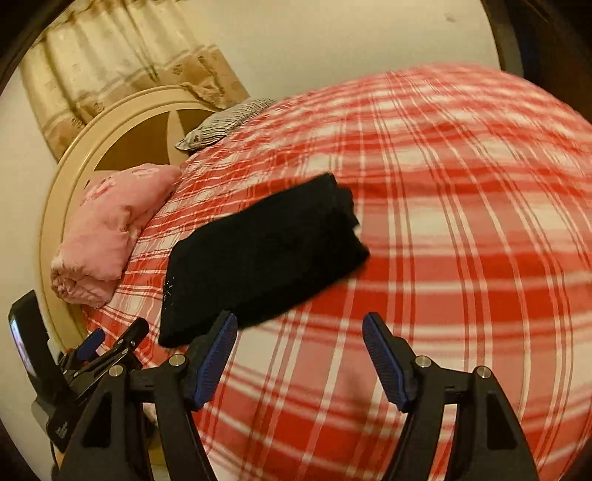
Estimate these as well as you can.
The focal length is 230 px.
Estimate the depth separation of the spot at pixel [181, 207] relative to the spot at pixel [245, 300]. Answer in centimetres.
36.1cm
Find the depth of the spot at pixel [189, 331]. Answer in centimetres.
23.5cm
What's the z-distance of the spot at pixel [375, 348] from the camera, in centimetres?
9.7cm
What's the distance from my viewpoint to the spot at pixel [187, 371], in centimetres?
7.0cm
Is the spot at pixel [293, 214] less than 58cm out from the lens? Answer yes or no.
yes
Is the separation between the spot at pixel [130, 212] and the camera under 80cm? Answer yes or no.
yes
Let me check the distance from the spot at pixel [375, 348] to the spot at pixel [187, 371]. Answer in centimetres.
8.3cm
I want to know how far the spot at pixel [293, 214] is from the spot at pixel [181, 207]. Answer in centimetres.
48.0cm
